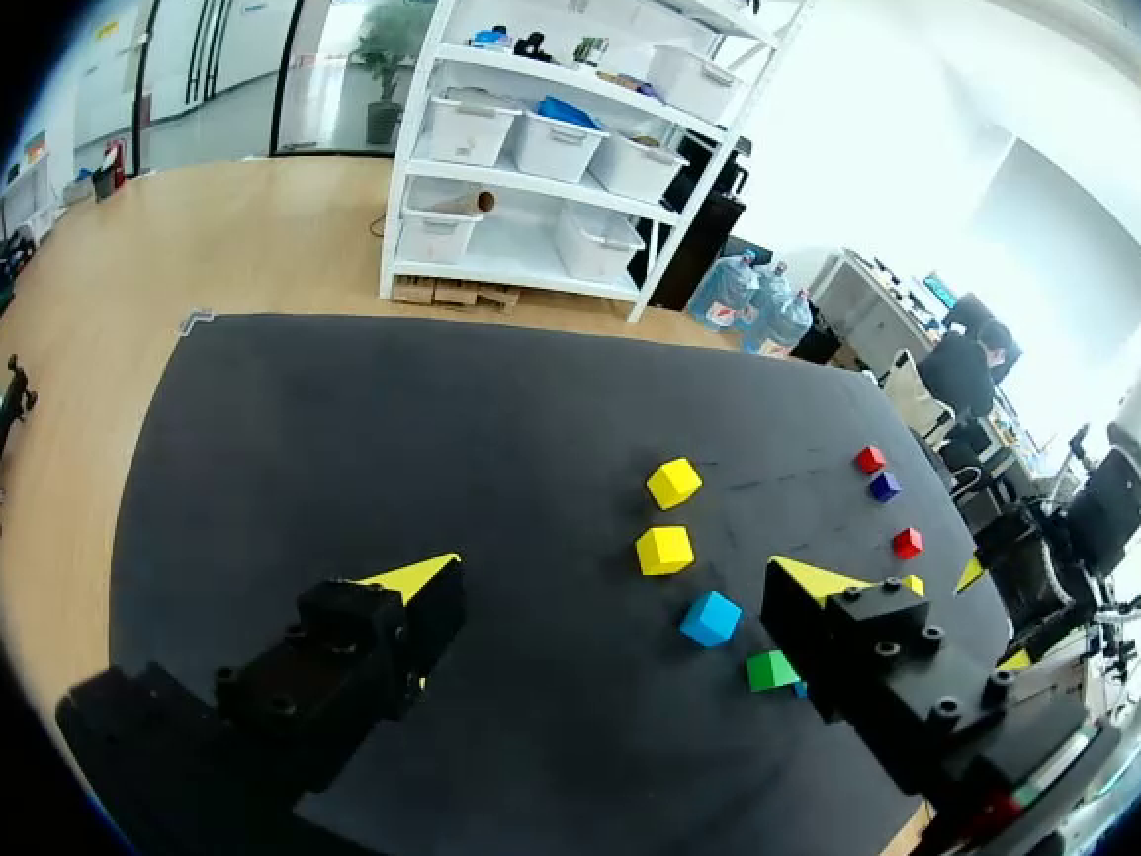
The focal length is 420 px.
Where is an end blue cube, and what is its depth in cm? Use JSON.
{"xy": [884, 489], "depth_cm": 49.7}
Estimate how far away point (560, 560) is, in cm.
28.7
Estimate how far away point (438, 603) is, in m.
0.089
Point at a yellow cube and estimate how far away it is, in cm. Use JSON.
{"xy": [665, 554], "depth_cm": 29.1}
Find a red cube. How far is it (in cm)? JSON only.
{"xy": [906, 544], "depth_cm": 43.5}
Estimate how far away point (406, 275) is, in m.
1.426
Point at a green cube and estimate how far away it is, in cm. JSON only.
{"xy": [772, 673], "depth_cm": 25.1}
